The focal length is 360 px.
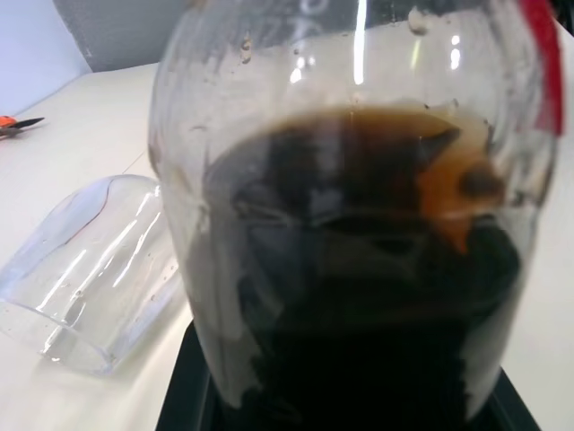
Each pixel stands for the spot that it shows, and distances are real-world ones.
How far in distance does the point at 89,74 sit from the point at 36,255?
0.66 m

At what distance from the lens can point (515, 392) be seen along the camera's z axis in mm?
67

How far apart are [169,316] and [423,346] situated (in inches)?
5.91

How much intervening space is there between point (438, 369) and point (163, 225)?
7.61 inches

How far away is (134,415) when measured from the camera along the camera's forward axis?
15.3cm

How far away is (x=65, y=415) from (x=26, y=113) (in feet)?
2.08

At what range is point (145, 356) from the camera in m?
0.17

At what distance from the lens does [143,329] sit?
18.5 cm

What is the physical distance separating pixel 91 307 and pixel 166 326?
0.05m

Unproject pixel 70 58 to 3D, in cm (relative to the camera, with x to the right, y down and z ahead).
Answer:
(-43.6, -32.4, 71.1)

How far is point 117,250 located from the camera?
0.725ft

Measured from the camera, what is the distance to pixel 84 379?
17.1cm

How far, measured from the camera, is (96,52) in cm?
72.6

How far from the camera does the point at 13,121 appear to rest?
0.54 m

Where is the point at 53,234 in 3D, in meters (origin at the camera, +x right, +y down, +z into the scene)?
(-0.157, 0.011, 0.238)

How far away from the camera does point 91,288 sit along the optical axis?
20.7 centimetres

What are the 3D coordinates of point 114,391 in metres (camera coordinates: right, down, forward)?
(-0.080, 0.081, 0.164)
